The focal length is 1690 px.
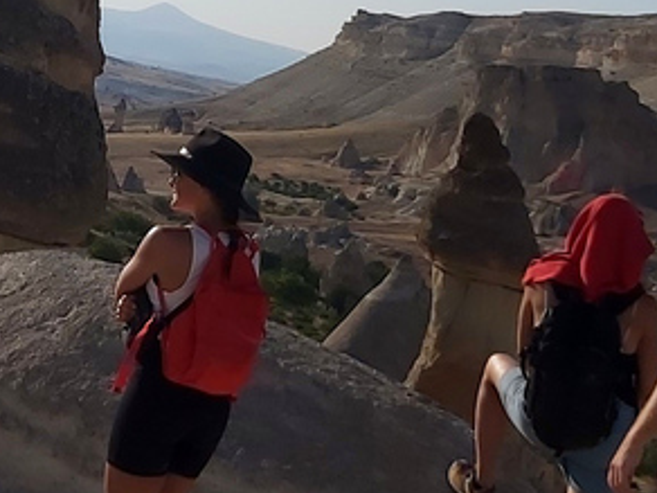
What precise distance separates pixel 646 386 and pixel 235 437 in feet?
6.57

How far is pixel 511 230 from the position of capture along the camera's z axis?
40.3 feet

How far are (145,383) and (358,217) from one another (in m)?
38.4

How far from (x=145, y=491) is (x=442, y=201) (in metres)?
8.64

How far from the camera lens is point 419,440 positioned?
6143mm

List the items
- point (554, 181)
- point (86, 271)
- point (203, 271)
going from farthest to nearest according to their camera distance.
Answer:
point (554, 181)
point (86, 271)
point (203, 271)

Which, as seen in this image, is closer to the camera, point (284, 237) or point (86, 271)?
point (86, 271)

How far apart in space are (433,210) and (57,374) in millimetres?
6880

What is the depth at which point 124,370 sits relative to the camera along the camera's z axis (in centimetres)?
409

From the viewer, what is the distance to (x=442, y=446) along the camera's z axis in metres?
6.17

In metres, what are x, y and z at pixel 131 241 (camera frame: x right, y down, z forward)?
(-3.14, -0.07, 27.03)

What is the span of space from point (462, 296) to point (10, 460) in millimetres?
6888

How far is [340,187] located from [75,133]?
38.9 meters

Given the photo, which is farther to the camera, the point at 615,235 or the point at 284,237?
the point at 284,237

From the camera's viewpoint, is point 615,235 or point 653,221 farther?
point 653,221

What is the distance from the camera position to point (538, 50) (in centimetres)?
7233

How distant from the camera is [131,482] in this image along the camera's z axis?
4.08m

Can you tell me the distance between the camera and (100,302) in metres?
6.38

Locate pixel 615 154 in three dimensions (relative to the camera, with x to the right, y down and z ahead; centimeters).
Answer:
(767, -246, 4524)

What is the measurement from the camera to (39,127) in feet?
37.0

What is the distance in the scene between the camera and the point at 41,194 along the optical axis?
11.2m

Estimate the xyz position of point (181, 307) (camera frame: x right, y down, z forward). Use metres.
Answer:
(-0.35, 0.14, 4.00)

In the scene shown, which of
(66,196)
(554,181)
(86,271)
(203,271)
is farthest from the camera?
(554,181)
